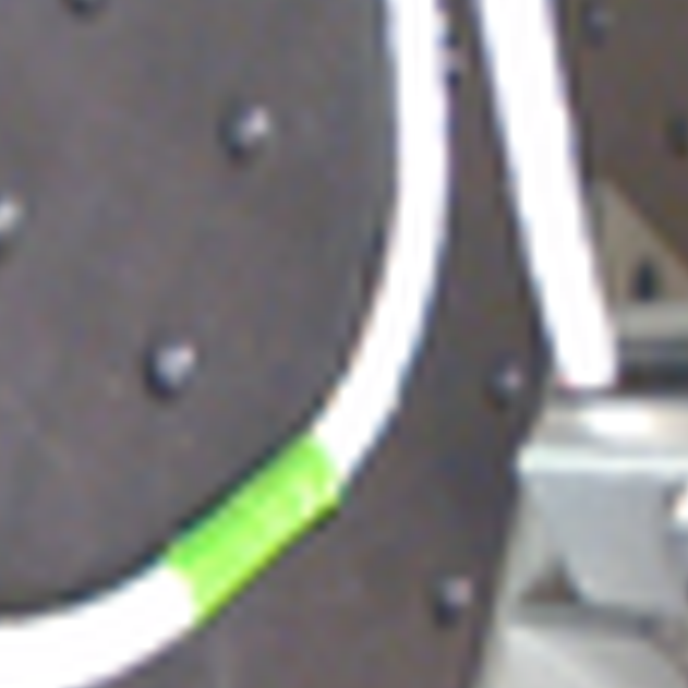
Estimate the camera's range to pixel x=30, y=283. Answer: Estimated at 13.6 centimeters.
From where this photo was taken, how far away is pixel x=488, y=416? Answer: It's roughly 17.8 centimeters from the lens.
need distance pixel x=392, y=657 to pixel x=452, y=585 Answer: I'd say 1.4 centimeters.
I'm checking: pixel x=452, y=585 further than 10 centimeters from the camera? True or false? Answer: true
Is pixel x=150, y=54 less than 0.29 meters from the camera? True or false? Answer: true
